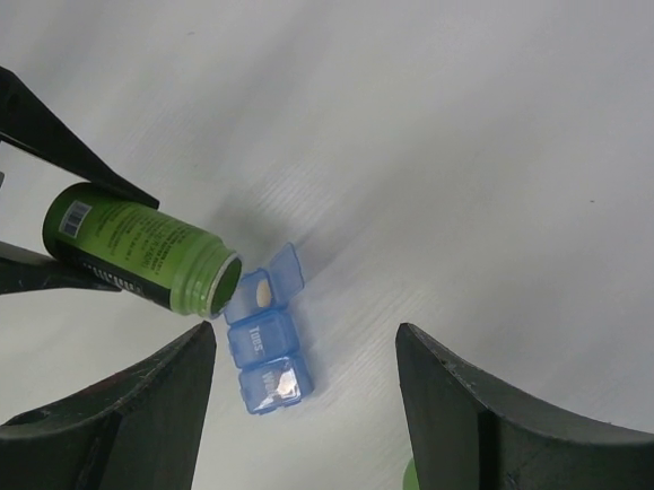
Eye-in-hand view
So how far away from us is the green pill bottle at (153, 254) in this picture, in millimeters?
230

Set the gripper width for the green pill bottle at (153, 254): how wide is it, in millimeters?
46

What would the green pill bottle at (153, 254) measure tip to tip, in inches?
4.2

